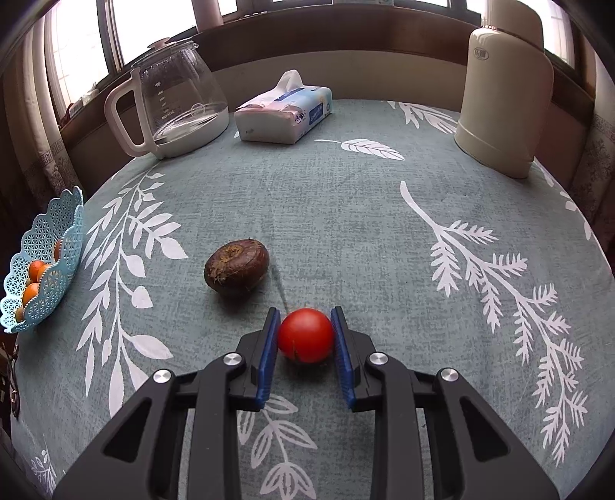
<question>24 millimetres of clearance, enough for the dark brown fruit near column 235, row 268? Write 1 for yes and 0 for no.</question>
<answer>0</answer>
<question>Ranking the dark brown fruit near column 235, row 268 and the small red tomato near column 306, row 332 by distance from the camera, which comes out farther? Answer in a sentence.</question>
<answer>My answer is the dark brown fruit.</answer>
